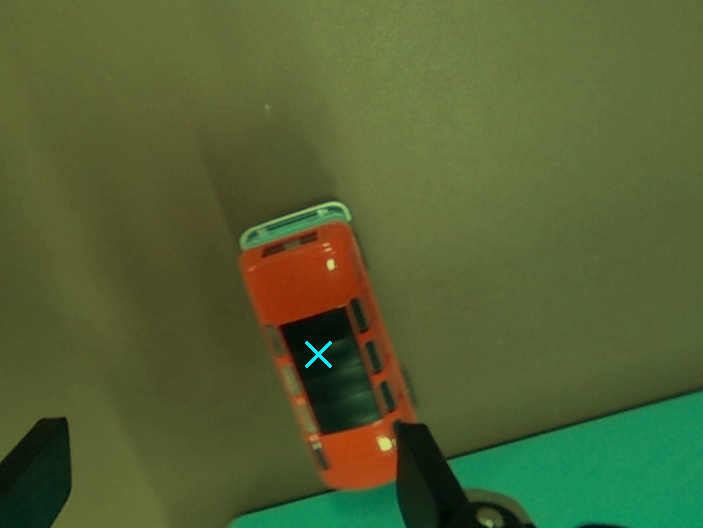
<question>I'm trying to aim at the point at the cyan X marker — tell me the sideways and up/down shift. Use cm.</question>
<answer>right 2.8; up 0.7</answer>
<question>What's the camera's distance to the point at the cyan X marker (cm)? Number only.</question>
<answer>21.7</answer>
